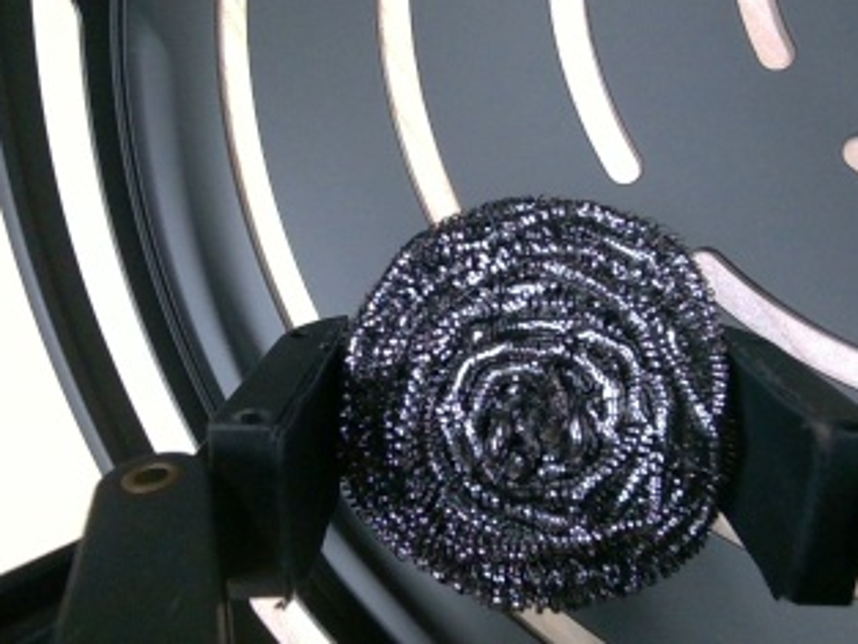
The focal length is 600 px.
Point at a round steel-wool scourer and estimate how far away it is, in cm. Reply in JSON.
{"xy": [535, 385], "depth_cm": 6.7}
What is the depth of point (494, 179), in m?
0.14
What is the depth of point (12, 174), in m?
0.11
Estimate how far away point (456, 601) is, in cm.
12.5
